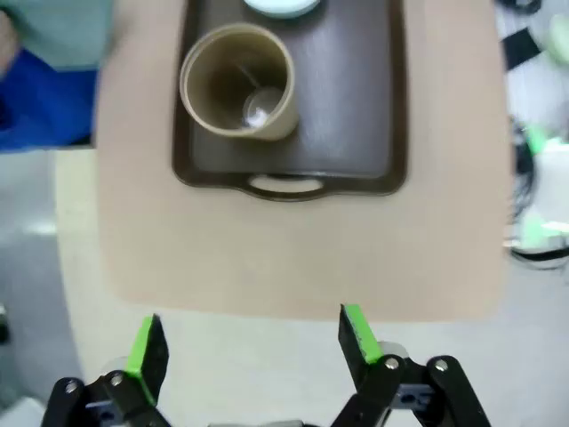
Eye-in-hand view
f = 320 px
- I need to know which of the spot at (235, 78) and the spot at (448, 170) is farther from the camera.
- The spot at (448, 170) is more distant.
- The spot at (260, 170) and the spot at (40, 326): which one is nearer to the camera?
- The spot at (260, 170) is closest.
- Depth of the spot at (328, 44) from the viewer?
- It's roughly 14.3 in from the lens.
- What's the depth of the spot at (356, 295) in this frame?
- Around 15.5 in.
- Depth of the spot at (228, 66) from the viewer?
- Depth: 11.0 in.
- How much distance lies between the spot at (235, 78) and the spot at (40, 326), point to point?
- That's roughly 73.2 in.
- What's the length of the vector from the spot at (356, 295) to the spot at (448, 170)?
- About 7.8 in apart.
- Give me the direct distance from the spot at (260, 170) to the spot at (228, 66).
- About 5.7 in.
